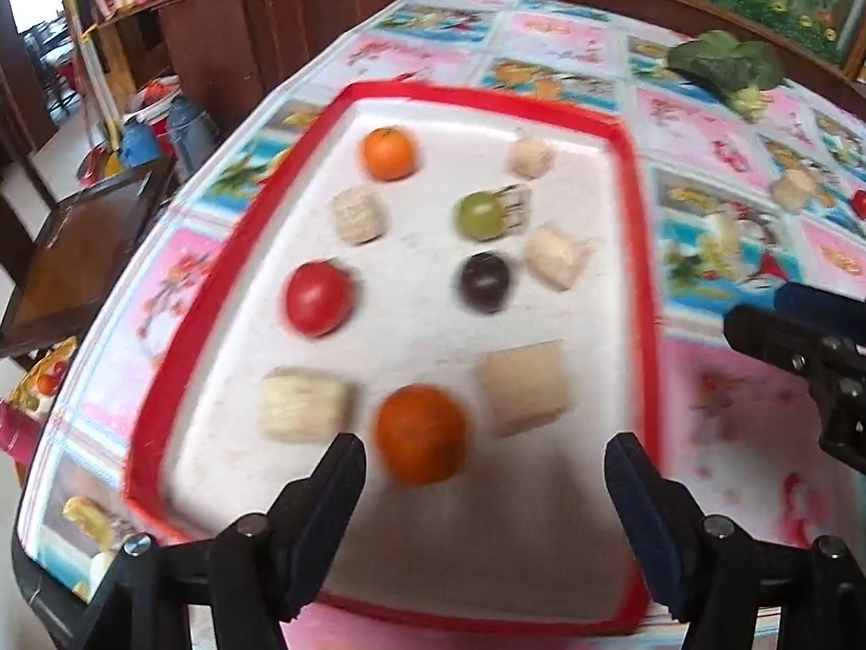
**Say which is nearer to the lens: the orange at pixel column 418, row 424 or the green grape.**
The orange.

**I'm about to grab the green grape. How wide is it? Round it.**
1 inch.

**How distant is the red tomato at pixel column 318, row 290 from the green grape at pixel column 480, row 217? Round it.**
3 inches.

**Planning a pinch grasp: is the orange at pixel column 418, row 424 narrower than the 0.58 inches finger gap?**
No.

